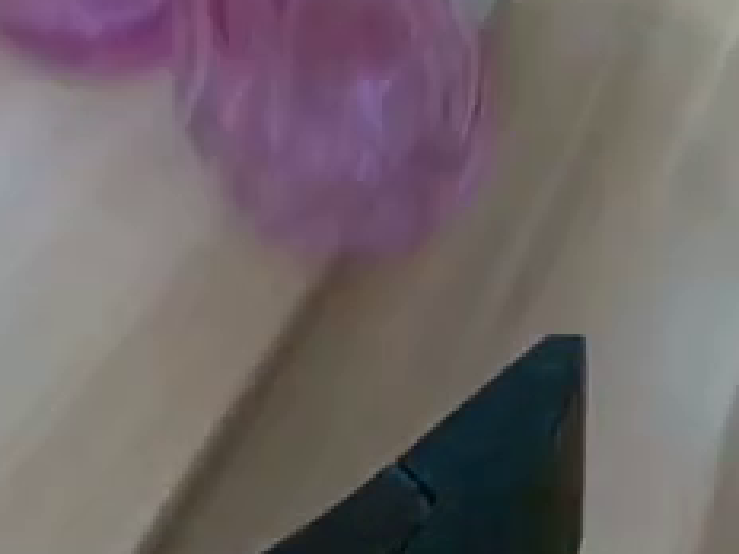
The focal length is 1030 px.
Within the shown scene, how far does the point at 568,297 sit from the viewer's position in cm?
29.8

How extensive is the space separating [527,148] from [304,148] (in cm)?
9.4

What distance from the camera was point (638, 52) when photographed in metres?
0.325

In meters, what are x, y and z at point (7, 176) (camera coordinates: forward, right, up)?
(0.271, -0.083, 0.025)

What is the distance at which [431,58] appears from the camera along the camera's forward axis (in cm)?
23.0

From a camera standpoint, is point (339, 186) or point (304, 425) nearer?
point (339, 186)

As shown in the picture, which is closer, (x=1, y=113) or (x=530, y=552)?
(x=530, y=552)

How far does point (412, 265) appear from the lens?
303 millimetres

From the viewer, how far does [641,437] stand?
282 millimetres

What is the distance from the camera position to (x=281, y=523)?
0.924 feet

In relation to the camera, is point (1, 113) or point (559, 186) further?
point (559, 186)

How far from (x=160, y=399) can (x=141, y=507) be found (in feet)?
0.077

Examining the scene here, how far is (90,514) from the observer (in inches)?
9.57

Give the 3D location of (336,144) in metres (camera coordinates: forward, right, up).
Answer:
(0.244, -0.007, 0.031)

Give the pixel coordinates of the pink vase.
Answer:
(310, 36)

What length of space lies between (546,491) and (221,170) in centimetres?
19.8

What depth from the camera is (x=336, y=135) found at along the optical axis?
0.242 meters

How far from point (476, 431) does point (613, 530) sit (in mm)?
209
